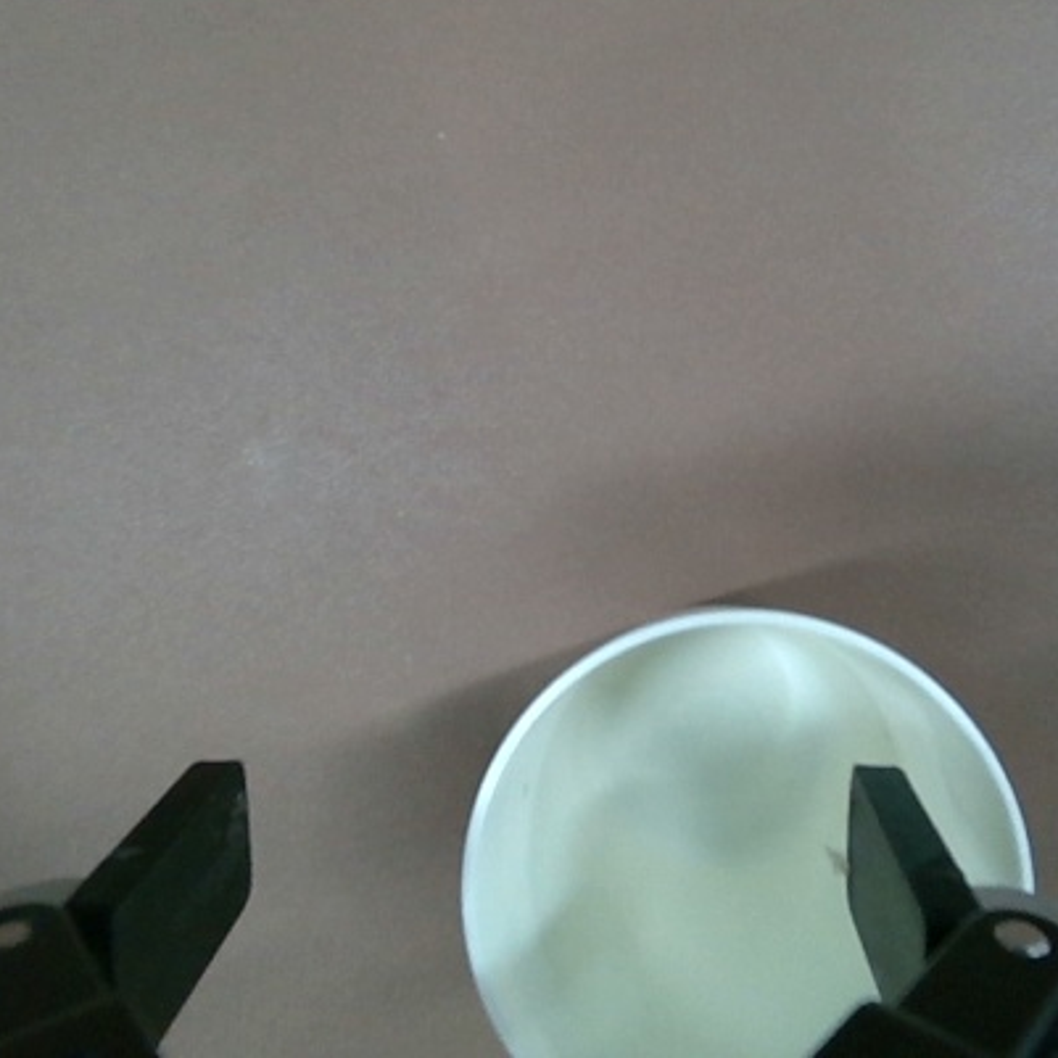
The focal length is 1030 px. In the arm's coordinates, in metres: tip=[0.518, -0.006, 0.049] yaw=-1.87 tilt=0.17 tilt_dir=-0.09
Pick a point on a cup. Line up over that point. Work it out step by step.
Cup: at (747, 848)
Going straight down, the gripper lands at: (571, 756)
Offset right in the image ~ 0.037 m
Offset up in the image ~ -0.020 m
Image right, in the arm's axes = (cos(yaw), sin(yaw)) = (cos(-1.87), sin(-1.87)) = (-0.295, -0.956)
Image up, in the arm's axes = (-sin(yaw), cos(yaw)) = (0.956, -0.295)
Move = offset right * image right + offset up * image up = 0.037 * (-0.295, -0.956) + (-0.020) * (0.956, -0.295) = (-0.030, -0.029) m
Goal = tip + move = (0.518, -0.006) + (-0.030, -0.029) = (0.488, -0.035) m
Length of the move = sqrt((-0.030)**2 + (-0.029)**2) = 0.042 m
Lined up before moving (within 0.02 m)? 0.042 >= 0.02, so no
